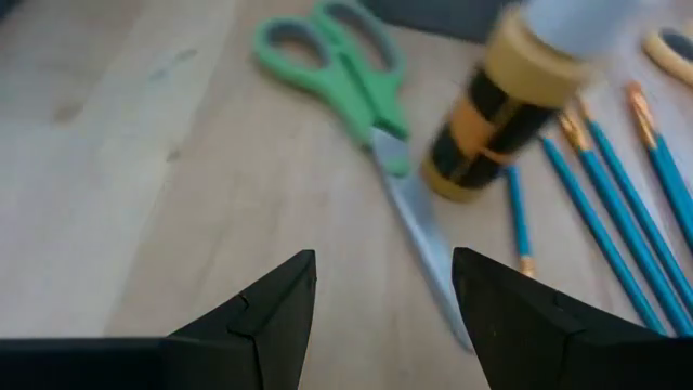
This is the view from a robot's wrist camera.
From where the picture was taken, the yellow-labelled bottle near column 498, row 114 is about 12cm away.
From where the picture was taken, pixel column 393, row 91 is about 18cm away.
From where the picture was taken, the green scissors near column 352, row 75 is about 18cm away.
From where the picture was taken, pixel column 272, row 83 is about 18cm away.
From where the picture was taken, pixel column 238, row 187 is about 15cm away.
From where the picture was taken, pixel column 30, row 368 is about 4cm away.
